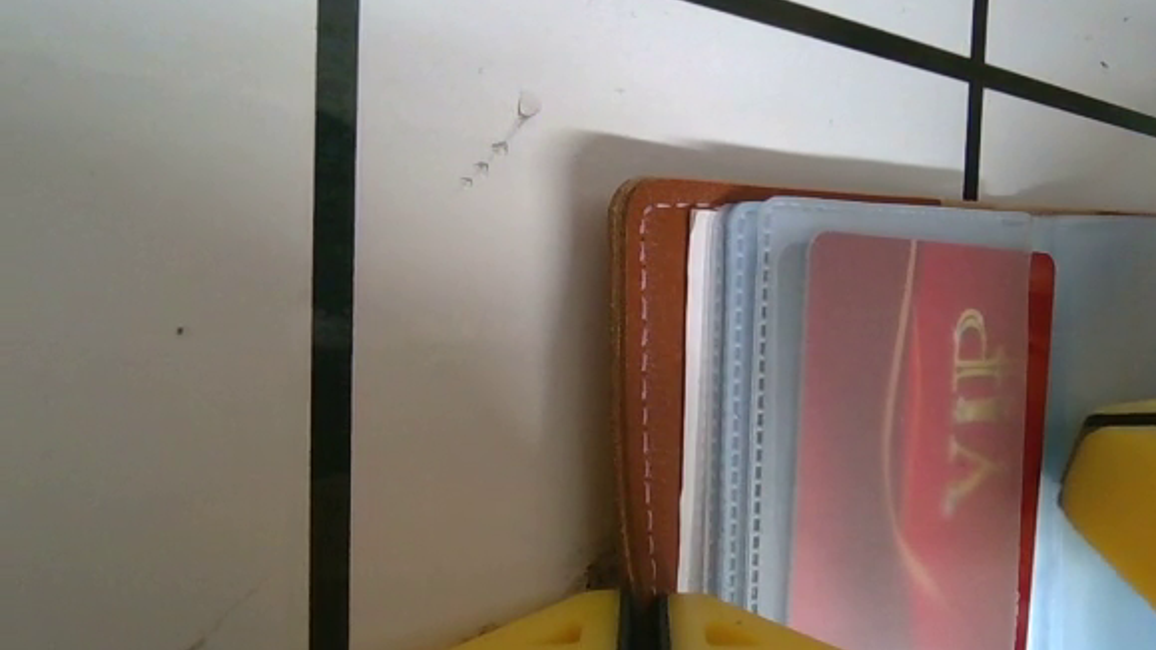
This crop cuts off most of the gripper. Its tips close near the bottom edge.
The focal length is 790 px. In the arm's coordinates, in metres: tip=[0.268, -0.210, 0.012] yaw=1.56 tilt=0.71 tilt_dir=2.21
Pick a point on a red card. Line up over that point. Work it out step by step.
Red card: at (907, 461)
Spot straight below the gripper: (622, 616)
Error right in the image ≈ 0.038 m
Error up in the image ≈ 0.017 m
Image right, in the arm's axes = (cos(yaw), sin(yaw)) = (cos(1.56), sin(1.56)) = (0.011, 1.000)
Image up, in the arm's axes = (-sin(yaw), cos(yaw)) = (-1.000, 0.011)
Move = error right × image right + error up × image up = 0.038 × (0.011, 1.000) + 0.017 × (-1.000, 0.011) = (-0.017, 0.038) m
New position = tip + move = (0.268, -0.210) + (-0.017, 0.038) = (0.251, -0.172) m
Length of the move = √((-0.017)² + 0.038²) = 0.042 m
Lined up already (within 0.02 m)? 0.042 ≥ 0.02, so no
